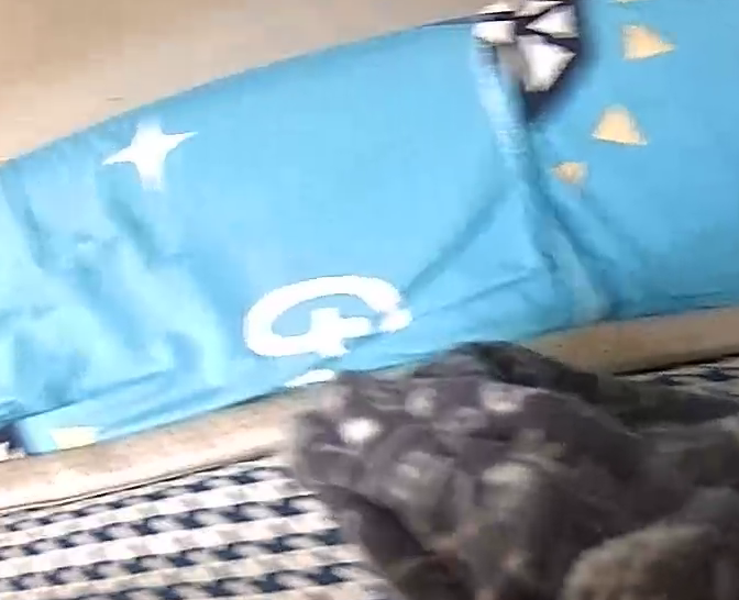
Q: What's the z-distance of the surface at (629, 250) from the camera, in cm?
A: Approximately 38.1 centimeters.
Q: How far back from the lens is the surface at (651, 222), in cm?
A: Approximately 37.7 centimeters.
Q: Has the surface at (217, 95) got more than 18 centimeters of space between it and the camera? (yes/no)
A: Yes.
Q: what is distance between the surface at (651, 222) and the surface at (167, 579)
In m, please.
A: Approximately 0.276 meters.
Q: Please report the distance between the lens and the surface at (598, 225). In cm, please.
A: Approximately 38.1 centimeters.
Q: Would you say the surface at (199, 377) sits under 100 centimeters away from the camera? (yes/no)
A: Yes.
